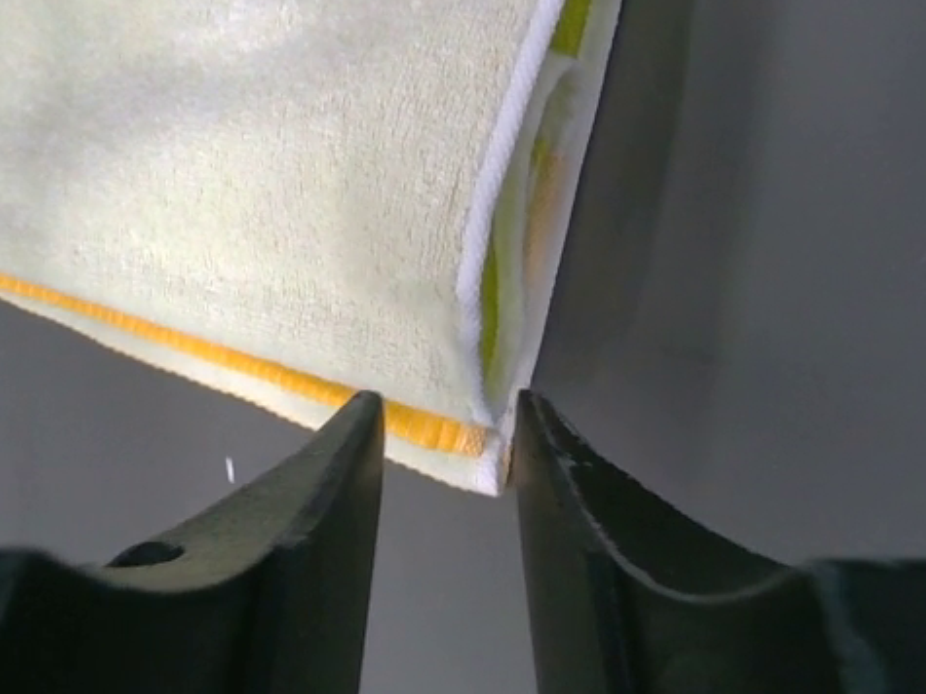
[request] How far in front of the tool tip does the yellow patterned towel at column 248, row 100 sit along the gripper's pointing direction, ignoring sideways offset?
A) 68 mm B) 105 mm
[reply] A
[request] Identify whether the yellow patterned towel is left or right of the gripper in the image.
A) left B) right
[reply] A
